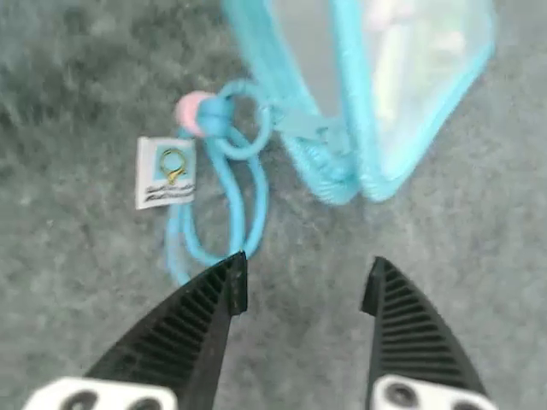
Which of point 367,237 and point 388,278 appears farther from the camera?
point 367,237

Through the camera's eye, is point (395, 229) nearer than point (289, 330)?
No

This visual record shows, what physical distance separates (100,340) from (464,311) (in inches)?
8.69

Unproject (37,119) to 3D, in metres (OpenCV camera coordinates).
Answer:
(-0.099, -0.035, 0.157)

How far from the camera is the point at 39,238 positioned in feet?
0.519

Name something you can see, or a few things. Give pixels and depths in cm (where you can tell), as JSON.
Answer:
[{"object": "small white tag", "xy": [165, 173], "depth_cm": 17.6}, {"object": "pink bead", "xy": [190, 110]}]

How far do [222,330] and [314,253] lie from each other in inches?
4.25

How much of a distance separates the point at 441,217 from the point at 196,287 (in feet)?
0.621

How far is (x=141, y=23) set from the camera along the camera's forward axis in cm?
17.2

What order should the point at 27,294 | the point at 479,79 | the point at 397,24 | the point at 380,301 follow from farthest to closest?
the point at 479,79, the point at 397,24, the point at 27,294, the point at 380,301

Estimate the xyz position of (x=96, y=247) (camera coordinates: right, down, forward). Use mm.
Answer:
(-80, 18, 167)

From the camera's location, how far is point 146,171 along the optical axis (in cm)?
17.1

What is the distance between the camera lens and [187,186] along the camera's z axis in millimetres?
181

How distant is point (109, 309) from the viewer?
0.556ft

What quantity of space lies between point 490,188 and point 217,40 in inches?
8.03

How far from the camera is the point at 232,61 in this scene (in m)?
0.189

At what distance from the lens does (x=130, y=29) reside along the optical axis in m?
0.171

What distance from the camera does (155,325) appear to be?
0.308 feet
